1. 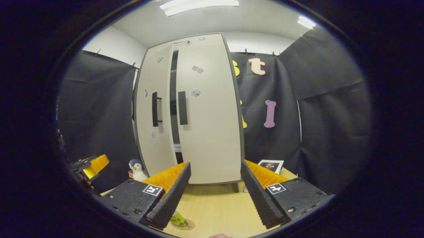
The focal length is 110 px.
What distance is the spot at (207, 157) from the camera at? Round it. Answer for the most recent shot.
Somewhere near 41 centimetres.
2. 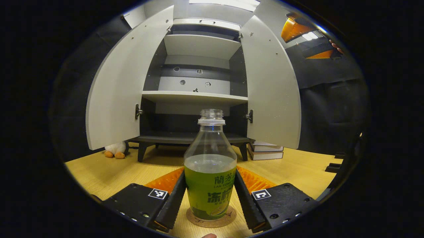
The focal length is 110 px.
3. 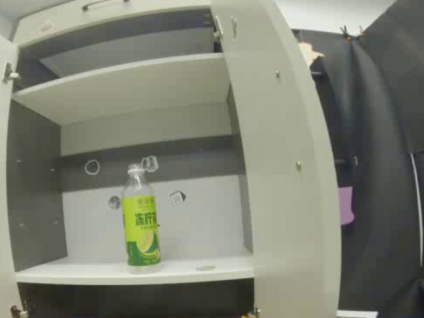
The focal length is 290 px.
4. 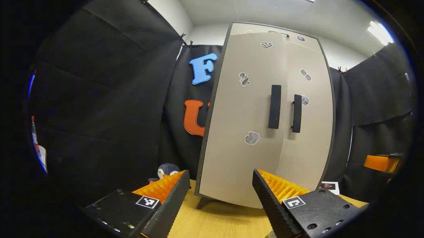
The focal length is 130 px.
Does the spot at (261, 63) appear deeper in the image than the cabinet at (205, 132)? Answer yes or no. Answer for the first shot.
Yes.
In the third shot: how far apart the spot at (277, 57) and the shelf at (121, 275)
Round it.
About 44 centimetres, straight-line.
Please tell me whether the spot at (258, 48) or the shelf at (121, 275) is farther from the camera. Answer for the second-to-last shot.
The shelf at (121, 275) is further.
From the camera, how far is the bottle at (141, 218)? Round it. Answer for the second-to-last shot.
The bottle at (141, 218) sits about 49 centimetres away.
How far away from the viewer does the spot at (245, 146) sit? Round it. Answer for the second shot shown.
Looks like 42 centimetres.
